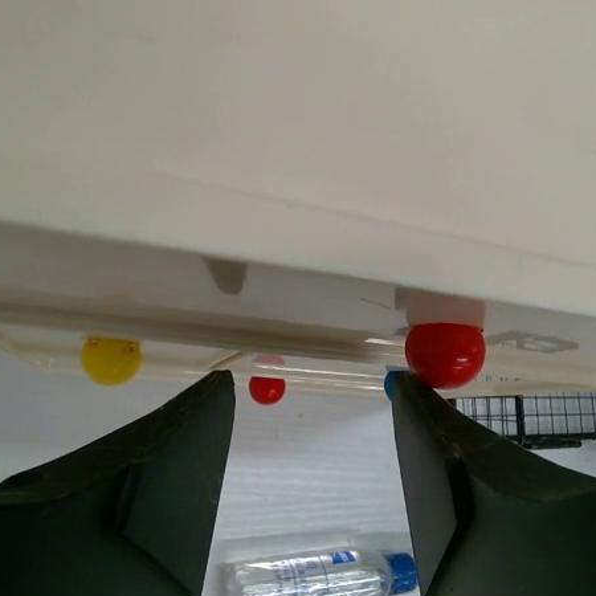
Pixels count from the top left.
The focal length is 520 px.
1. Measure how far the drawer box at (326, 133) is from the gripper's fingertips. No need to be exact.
Approximately 9cm.
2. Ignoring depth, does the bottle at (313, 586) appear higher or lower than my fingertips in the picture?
Lower.
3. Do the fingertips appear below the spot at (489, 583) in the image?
No.
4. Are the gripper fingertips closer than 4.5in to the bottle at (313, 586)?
No.
